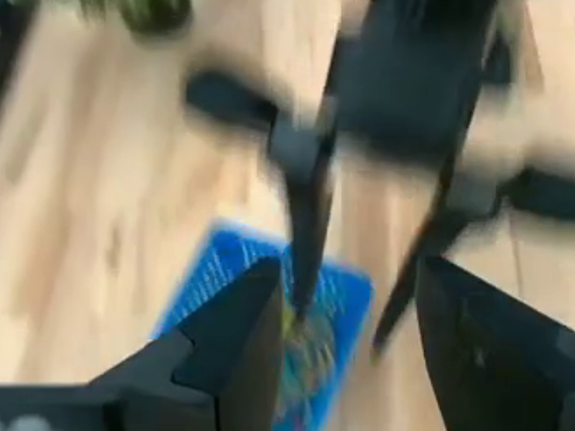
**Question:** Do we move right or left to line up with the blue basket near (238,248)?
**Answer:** Left

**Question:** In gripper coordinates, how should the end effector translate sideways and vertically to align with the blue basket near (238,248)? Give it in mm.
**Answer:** 55 millimetres left and 118 millimetres down

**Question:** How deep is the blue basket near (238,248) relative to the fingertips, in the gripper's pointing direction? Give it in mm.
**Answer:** 251 millimetres

